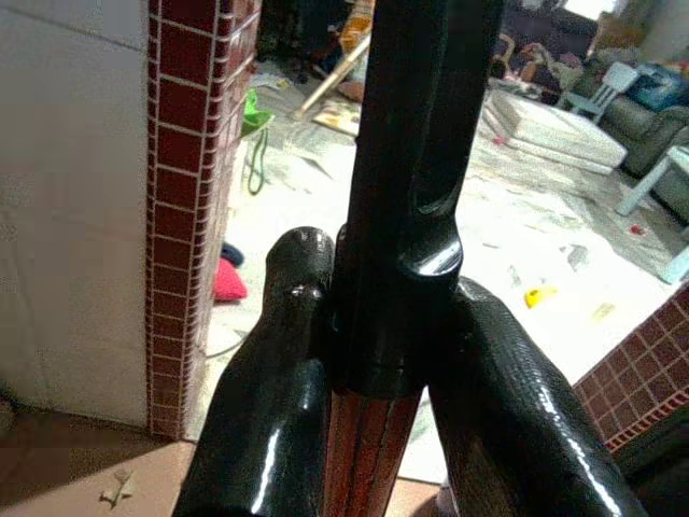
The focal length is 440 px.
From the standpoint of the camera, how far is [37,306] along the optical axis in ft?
2.075

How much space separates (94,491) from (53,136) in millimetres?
640

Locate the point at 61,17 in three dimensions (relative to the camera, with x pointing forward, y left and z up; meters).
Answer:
(0.380, 0.246, 0.205)

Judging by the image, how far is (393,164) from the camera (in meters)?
0.063

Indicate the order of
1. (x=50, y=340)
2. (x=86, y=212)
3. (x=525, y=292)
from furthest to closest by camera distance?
(x=525, y=292) > (x=50, y=340) > (x=86, y=212)

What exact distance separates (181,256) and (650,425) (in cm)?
90.3

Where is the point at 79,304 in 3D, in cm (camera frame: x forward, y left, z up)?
(62.2, 38.0, -6.8)

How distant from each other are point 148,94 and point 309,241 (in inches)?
15.60

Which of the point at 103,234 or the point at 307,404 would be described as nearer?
the point at 307,404

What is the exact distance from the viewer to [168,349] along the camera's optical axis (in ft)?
2.197

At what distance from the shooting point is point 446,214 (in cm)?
7.0

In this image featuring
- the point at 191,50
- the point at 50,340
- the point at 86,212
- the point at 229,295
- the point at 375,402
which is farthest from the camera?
the point at 229,295

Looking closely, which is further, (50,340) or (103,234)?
(50,340)

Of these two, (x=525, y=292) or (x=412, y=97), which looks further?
(x=525, y=292)

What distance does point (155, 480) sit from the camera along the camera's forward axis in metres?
0.806

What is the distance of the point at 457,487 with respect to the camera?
66 millimetres

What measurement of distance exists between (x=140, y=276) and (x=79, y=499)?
1.554 feet

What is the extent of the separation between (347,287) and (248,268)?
120.7 centimetres

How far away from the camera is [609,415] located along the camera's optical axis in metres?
0.926

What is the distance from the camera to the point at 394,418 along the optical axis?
0.087m

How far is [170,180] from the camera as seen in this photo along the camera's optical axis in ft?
1.557

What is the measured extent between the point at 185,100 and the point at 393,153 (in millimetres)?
412

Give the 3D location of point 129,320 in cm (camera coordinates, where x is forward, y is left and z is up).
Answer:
(63.5, 31.5, -9.3)
